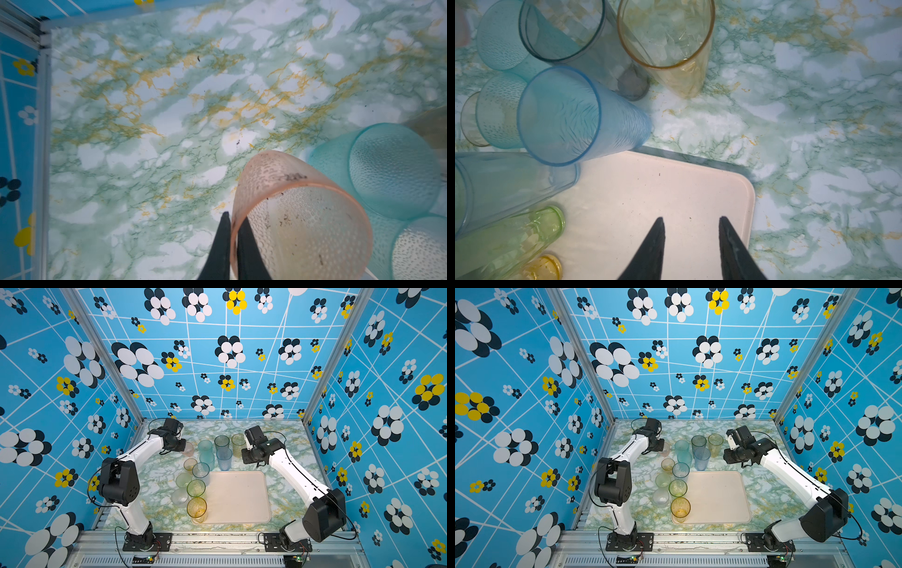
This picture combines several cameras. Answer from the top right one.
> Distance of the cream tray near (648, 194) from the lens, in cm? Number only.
26.6
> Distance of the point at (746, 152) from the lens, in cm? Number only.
25.4
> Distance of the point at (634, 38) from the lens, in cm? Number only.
14.9
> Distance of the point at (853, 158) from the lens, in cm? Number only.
23.7
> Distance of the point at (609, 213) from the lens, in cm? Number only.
27.3
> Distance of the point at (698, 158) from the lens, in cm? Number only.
26.2
